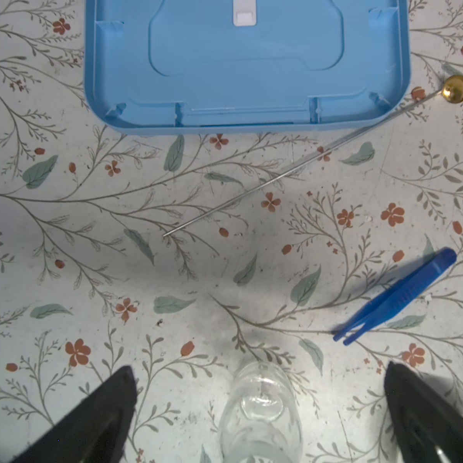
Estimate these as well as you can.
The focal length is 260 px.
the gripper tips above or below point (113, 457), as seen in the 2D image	above
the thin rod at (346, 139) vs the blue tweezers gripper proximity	blue tweezers
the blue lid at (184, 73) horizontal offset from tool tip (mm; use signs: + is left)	+58
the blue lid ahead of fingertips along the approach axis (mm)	178
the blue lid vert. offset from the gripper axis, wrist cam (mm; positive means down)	-101
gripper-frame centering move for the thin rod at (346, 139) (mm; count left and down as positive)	-70, -57
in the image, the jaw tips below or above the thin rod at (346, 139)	below
